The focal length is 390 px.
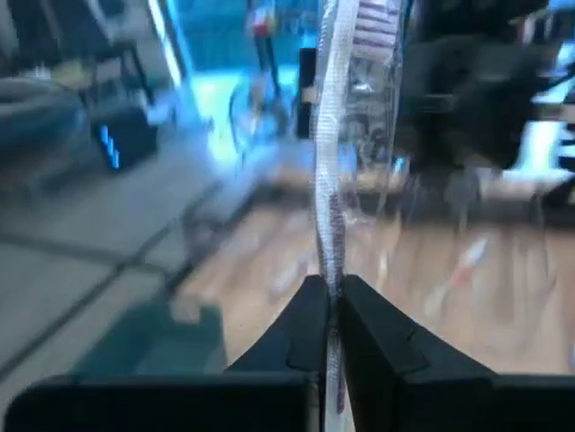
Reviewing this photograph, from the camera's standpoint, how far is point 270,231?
748 millimetres

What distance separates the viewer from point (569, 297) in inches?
18.84

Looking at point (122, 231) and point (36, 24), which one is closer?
point (122, 231)

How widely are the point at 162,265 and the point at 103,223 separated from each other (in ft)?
2.94

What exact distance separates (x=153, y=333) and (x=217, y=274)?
0.17 metres

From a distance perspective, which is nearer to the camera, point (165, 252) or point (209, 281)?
point (209, 281)

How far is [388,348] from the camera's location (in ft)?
0.21

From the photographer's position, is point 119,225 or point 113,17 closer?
point 119,225

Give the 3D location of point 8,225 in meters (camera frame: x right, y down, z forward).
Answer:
(-2.212, 0.073, 3.139)

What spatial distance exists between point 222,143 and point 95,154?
1187 millimetres

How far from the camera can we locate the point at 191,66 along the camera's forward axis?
4433mm

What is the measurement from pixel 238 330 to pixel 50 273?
2.34m

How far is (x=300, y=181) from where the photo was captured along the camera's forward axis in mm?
879

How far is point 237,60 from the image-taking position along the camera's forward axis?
4284 millimetres

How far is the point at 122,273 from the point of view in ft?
7.46

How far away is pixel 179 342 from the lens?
52.0cm

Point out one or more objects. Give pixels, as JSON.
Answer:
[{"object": "wrapped brush", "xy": [332, 180]}]

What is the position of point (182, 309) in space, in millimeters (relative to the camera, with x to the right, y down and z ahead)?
(-133, 118, 496)
